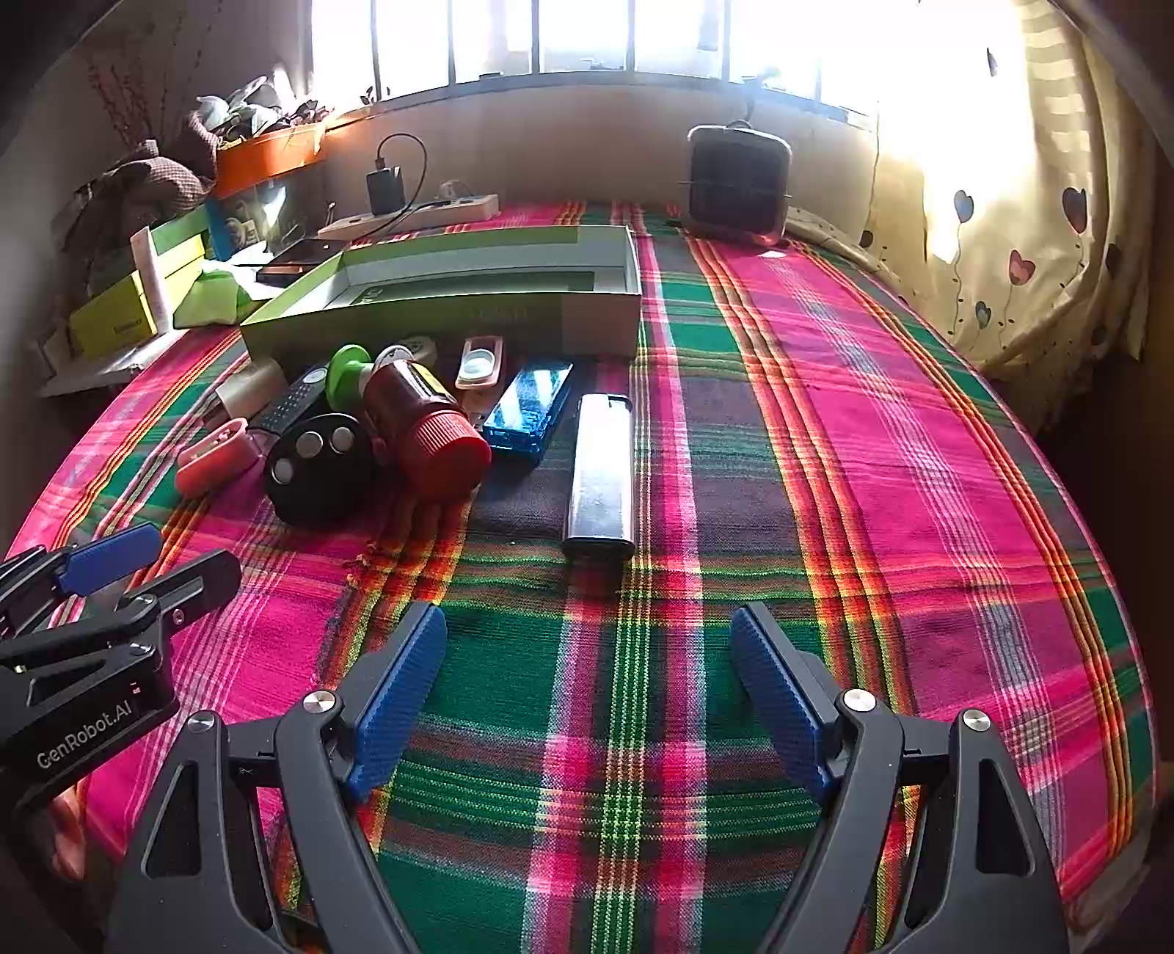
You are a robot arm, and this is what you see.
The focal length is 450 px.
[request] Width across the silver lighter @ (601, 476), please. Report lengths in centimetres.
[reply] roughly 2.1 cm
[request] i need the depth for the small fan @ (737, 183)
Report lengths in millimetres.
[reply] The small fan @ (737, 183) sits about 366 mm away.
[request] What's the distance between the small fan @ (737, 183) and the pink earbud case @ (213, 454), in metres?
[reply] Somewhere around 0.492 m.
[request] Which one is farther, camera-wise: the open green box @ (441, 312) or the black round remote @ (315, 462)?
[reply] The open green box is further away.
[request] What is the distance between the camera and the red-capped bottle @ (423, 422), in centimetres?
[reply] About 14.3 cm.
